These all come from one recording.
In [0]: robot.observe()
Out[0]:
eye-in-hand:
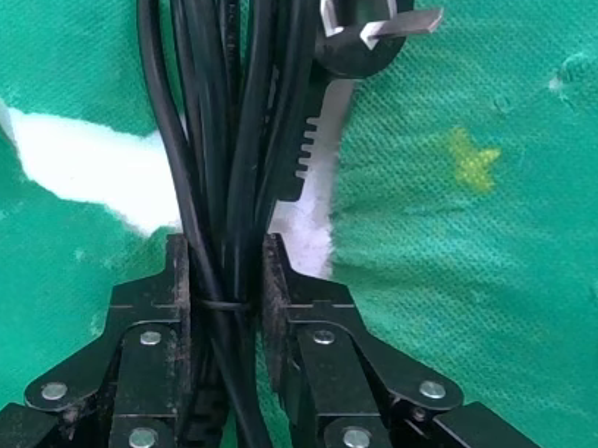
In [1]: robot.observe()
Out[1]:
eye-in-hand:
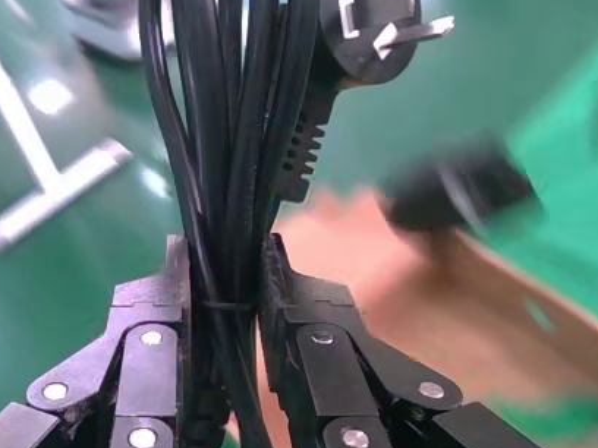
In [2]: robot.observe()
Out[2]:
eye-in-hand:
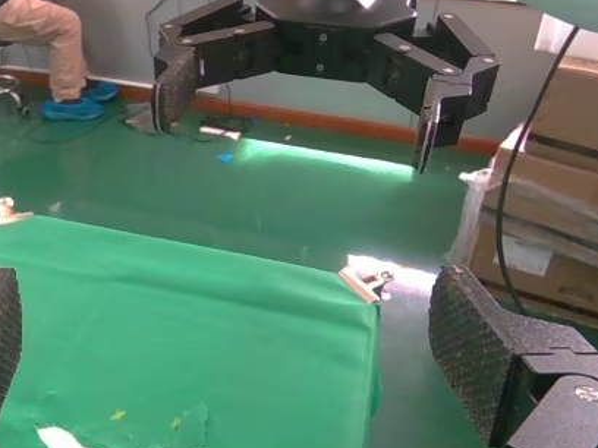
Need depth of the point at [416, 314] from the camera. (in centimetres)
It's about 214.7cm away.
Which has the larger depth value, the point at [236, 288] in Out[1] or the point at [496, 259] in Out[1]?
The point at [496, 259] in Out[1] is further.
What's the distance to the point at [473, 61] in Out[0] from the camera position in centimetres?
About 17.9cm.
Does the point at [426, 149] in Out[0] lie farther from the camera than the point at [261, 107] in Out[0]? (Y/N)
Y
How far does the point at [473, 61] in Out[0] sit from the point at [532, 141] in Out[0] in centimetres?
They're about 2.6cm apart.
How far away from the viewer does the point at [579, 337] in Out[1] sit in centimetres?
Roughly 49.3cm.
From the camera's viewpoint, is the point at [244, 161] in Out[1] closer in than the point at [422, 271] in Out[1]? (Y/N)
Y
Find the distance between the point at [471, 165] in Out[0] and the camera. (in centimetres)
About 18.2cm from the camera.
